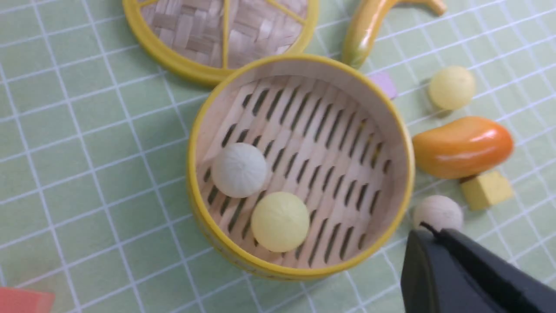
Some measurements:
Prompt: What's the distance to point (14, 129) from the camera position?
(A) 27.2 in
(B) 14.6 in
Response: (B)

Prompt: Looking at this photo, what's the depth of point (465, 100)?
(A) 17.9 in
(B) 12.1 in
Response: (A)

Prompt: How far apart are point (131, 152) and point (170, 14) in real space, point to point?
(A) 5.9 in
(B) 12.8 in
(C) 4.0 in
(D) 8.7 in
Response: (A)

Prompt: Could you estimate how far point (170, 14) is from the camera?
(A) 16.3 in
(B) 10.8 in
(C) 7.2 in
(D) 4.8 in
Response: (A)

